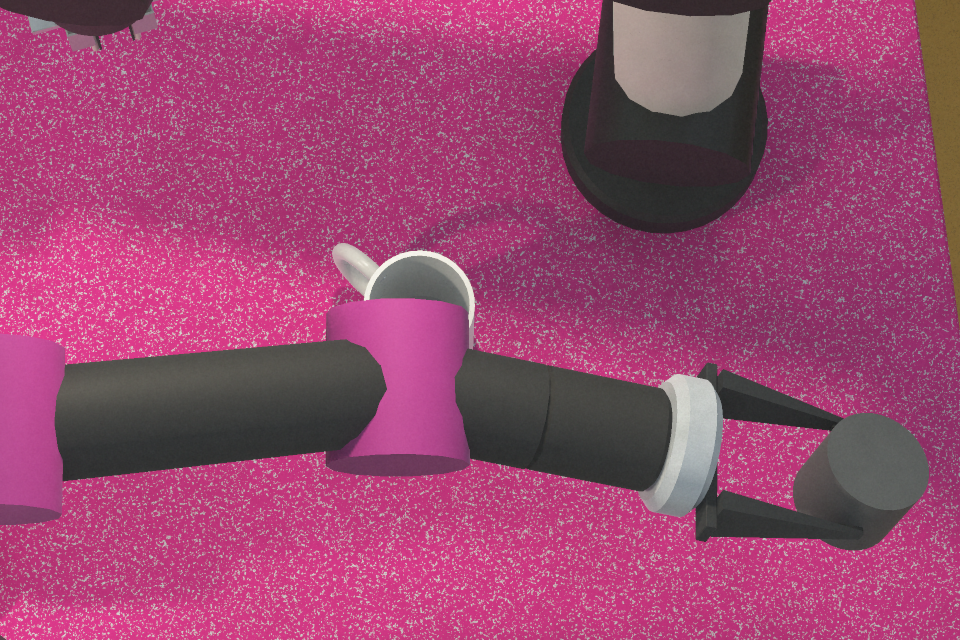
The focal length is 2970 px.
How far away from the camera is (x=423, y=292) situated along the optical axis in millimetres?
1843

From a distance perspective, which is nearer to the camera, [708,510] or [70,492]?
[708,510]

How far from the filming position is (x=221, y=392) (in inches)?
54.43

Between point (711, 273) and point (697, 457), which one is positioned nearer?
point (697, 457)

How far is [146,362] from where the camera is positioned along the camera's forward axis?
1379mm

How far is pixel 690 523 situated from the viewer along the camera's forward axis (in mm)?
1829

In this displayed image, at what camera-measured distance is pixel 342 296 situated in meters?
1.856

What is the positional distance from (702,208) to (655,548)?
212 millimetres

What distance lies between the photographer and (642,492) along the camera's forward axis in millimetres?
1501

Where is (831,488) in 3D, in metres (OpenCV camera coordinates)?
(0.177, 0.085, 1.495)

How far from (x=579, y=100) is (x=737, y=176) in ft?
0.469

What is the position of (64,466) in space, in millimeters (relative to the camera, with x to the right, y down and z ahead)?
(-188, 66, 1344)

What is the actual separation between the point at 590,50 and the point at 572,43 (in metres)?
0.012

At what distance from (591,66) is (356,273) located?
0.197 metres

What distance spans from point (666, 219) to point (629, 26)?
0.277 metres

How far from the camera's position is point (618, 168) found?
1.765 meters

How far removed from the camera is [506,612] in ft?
5.961

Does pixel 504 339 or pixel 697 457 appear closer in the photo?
pixel 697 457

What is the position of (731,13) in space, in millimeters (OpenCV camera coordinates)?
(123, -150, 1456)

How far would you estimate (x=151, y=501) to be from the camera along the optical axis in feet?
6.000

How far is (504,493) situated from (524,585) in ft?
0.191
